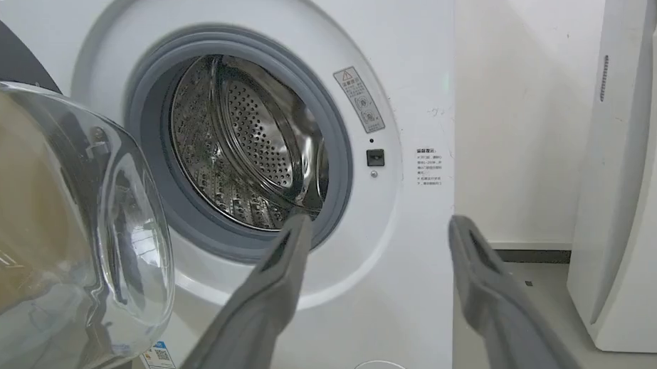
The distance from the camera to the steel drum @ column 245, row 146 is 0.921 m.
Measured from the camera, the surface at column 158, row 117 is 0.554 m away.
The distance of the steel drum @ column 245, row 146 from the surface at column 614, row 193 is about 0.798 m.
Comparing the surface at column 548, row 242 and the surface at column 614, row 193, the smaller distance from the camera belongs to the surface at column 614, row 193.
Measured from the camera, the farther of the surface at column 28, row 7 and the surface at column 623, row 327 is the surface at column 623, row 327.
